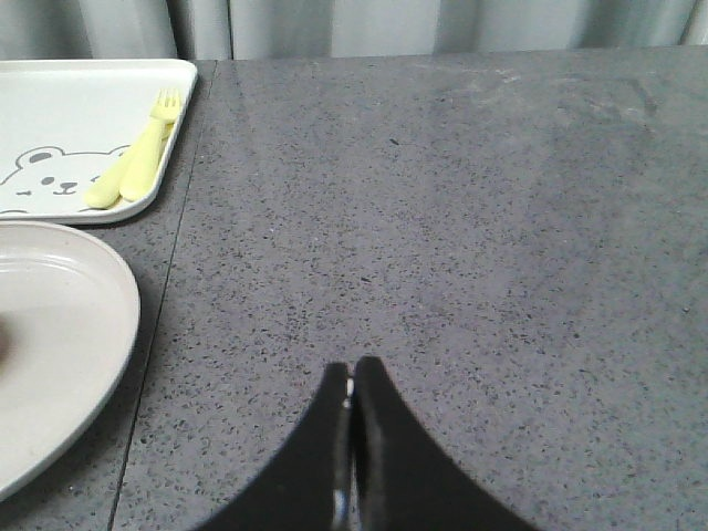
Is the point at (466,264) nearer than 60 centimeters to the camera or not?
Yes
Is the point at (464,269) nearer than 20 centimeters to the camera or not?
No
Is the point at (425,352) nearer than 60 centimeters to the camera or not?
Yes
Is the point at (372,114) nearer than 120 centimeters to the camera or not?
Yes
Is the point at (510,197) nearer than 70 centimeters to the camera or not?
Yes
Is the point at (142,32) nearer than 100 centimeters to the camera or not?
Yes
